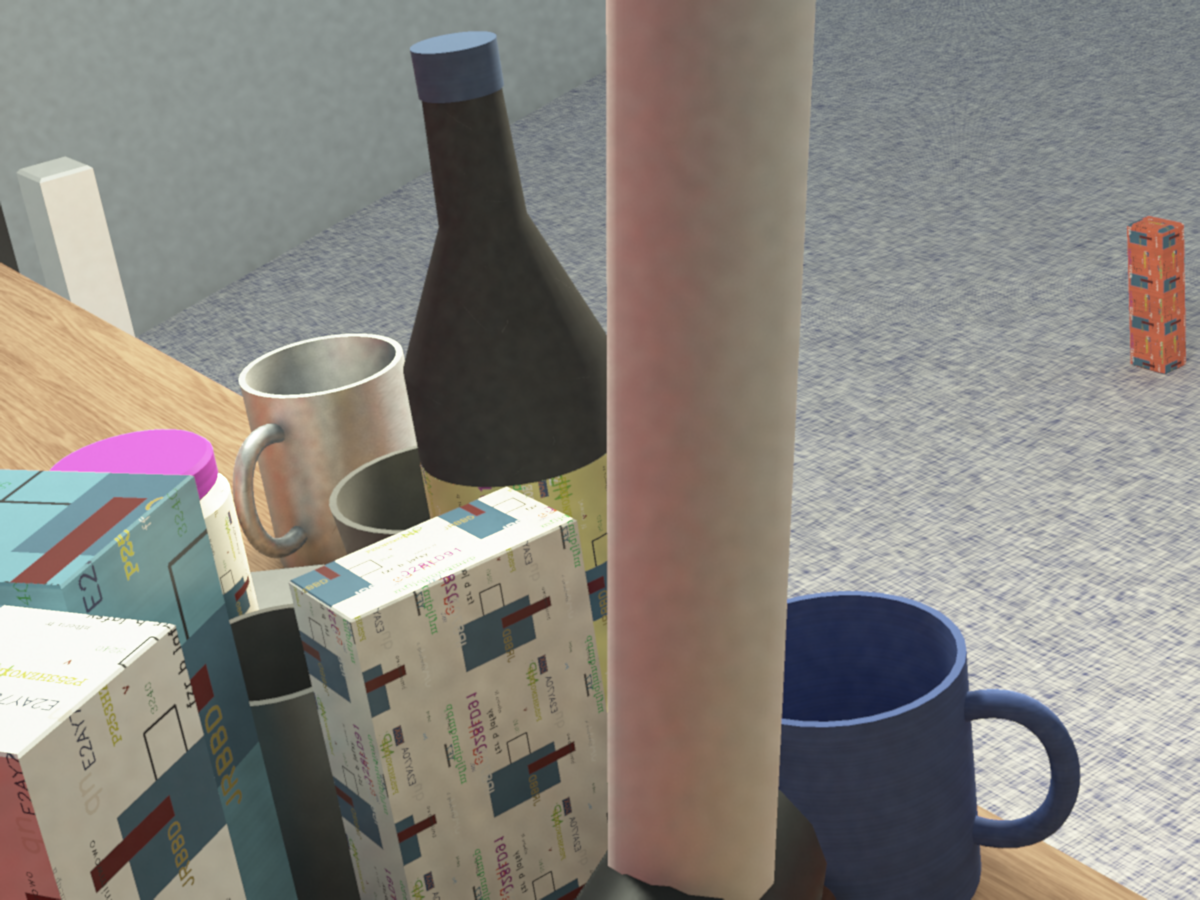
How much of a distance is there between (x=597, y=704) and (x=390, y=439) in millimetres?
334

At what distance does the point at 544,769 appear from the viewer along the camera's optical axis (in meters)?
0.649

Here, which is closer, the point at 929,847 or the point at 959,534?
the point at 929,847

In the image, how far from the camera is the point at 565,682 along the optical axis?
64.5cm

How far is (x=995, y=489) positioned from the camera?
2865mm

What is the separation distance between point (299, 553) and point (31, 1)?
3.044 metres

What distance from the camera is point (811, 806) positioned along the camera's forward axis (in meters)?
0.641

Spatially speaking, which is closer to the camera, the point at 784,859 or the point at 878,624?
the point at 784,859

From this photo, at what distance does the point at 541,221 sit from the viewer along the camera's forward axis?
4.412 metres

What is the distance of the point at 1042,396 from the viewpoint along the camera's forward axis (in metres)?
3.147

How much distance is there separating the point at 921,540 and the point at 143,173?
2033 millimetres

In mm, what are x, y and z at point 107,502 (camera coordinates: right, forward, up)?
(-146, 571, -16)

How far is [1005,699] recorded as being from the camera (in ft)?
2.127

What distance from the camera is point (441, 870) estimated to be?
0.634 meters

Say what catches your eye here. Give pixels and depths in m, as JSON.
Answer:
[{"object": "mug", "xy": [315, 437], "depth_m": 0.944}]

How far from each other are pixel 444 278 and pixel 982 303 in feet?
9.813

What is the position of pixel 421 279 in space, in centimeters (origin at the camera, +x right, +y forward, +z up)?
(-38.3, 414.5, 36.6)

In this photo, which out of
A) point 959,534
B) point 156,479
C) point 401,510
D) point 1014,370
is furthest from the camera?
point 1014,370
